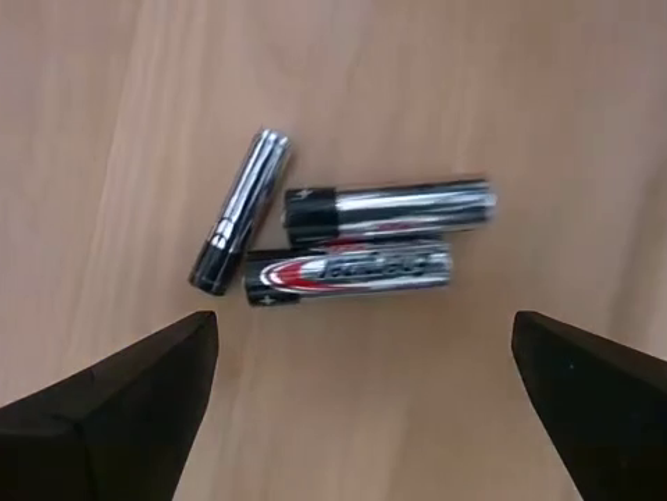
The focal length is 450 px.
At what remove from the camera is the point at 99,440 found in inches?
2.39

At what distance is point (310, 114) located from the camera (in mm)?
120

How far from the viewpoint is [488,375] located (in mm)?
122

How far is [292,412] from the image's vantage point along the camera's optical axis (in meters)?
0.123

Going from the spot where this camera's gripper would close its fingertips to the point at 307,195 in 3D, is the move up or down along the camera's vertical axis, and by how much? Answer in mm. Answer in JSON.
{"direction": "up", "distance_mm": 34}

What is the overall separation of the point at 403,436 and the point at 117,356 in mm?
79

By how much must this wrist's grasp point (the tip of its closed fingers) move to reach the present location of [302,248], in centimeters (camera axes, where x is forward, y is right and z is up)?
(0.4, -1.8, 2.1)

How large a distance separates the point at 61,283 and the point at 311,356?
72mm

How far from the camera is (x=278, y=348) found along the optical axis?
123 millimetres

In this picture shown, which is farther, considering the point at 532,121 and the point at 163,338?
the point at 532,121

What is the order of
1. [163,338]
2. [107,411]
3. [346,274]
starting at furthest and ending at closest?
[346,274]
[163,338]
[107,411]

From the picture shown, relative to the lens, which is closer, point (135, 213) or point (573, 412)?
point (573, 412)

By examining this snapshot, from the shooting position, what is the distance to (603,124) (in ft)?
0.388

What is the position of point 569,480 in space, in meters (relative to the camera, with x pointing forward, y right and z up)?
(0.122, 0.065, -0.064)

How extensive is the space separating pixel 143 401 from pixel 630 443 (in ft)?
0.266

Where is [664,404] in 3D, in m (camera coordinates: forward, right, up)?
(0.067, 0.050, -0.023)

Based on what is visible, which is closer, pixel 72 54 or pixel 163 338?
pixel 163 338

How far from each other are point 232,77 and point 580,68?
9.2 centimetres

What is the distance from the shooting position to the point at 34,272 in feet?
0.404

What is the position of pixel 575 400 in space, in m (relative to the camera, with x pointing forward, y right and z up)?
(0.087, 0.048, -0.029)

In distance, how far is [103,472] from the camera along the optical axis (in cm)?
6.2

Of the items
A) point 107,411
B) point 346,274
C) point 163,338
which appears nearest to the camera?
point 107,411

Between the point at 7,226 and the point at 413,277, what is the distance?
11.1 cm

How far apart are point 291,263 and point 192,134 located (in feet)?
0.148

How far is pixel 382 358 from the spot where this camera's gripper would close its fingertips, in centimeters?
1.6

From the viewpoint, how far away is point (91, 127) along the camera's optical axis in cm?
12.1

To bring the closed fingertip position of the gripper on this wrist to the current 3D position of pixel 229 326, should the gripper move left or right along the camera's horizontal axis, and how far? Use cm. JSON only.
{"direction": "left", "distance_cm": 3.8}
